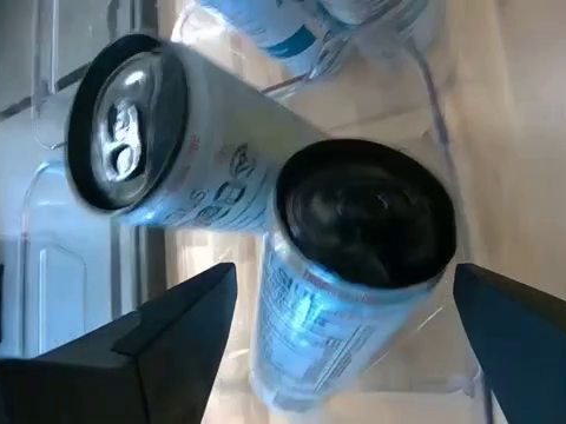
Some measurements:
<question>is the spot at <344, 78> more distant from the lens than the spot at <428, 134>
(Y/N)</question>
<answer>Y</answer>
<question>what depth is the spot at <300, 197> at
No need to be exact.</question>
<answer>10 centimetres</answer>
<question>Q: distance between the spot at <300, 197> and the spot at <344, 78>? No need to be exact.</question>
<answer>18 centimetres</answer>
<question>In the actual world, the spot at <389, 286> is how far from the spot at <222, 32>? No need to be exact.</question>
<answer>29 centimetres</answer>
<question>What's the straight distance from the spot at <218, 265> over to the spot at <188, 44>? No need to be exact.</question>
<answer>29 centimetres</answer>
